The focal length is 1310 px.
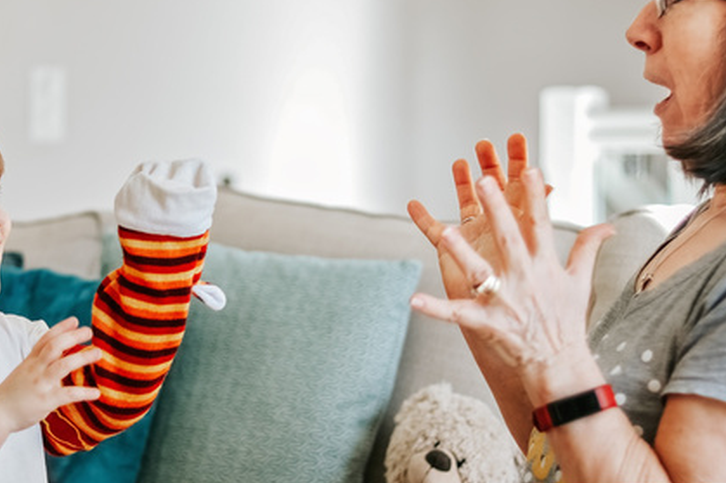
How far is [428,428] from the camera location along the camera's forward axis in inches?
67.0

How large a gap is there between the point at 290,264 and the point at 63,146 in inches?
61.5

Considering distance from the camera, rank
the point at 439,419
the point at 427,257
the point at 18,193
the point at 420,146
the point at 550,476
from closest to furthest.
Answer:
the point at 550,476, the point at 439,419, the point at 427,257, the point at 18,193, the point at 420,146

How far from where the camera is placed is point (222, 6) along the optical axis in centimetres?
368

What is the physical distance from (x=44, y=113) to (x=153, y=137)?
307 mm

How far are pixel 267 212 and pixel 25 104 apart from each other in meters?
1.33

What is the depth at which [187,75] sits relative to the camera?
3603 millimetres

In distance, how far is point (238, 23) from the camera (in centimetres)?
372

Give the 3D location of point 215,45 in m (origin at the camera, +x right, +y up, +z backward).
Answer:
(-0.41, 0.55, -3.67)

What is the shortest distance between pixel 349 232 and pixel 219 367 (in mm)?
329

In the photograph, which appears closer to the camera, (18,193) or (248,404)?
(248,404)

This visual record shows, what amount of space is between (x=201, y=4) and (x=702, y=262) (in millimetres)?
2686

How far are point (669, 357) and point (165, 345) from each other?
1.51 ft

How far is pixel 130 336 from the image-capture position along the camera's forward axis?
4.03ft

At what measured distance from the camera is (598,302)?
1.81m

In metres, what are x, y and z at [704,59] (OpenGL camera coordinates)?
(0.30, 0.16, -1.18)

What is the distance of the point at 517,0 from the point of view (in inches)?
161

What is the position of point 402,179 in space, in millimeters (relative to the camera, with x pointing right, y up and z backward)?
(125, 197, -4177)

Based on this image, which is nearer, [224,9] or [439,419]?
[439,419]

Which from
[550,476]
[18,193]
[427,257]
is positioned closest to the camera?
[550,476]

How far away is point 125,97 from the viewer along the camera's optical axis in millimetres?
3480

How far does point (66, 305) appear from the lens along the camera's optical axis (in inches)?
78.7

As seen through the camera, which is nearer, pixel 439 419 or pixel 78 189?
pixel 439 419
